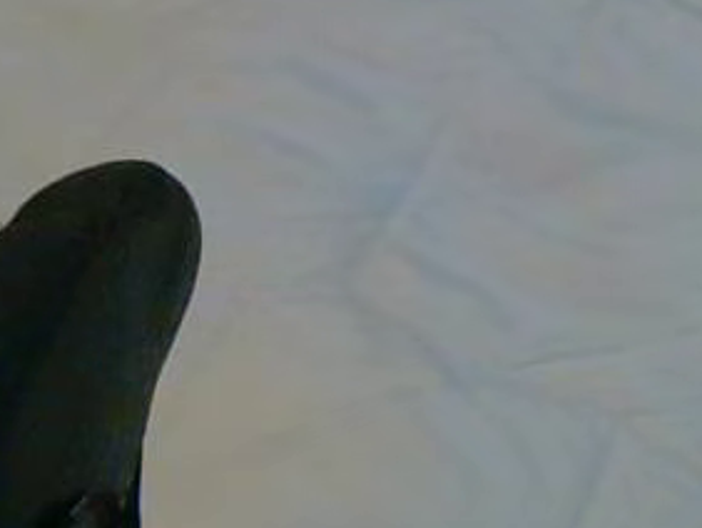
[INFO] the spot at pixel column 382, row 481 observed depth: 11.9 in.
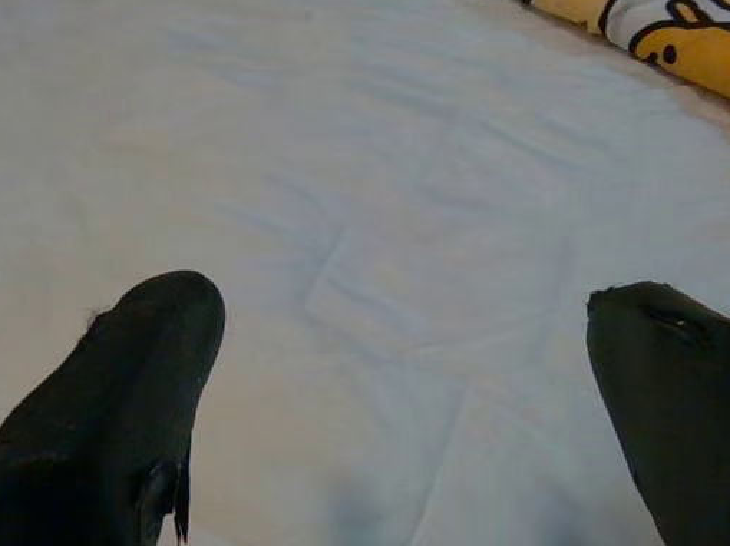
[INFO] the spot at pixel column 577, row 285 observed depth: 12.3 in.
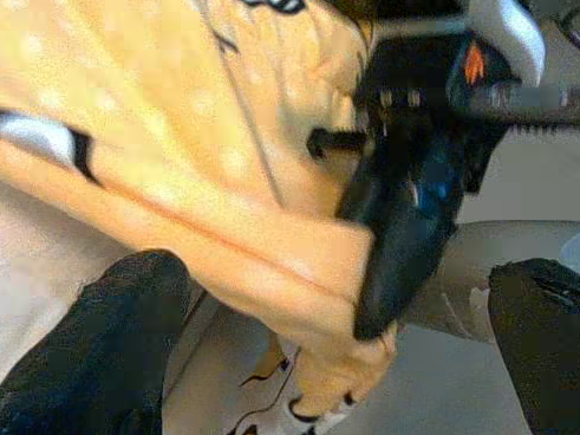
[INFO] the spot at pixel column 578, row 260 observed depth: 11.3 in.
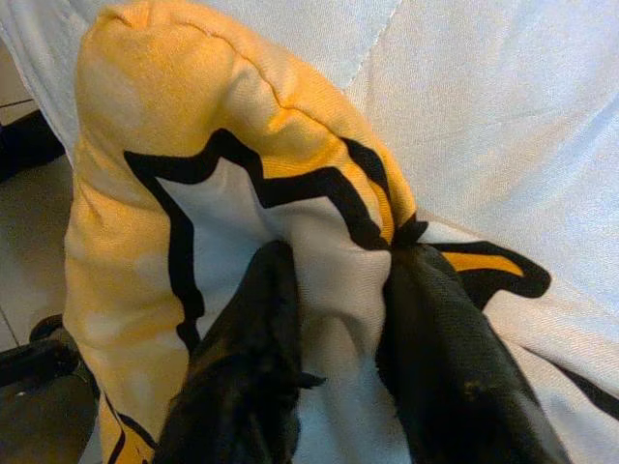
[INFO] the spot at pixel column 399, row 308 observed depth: 2.8 in.
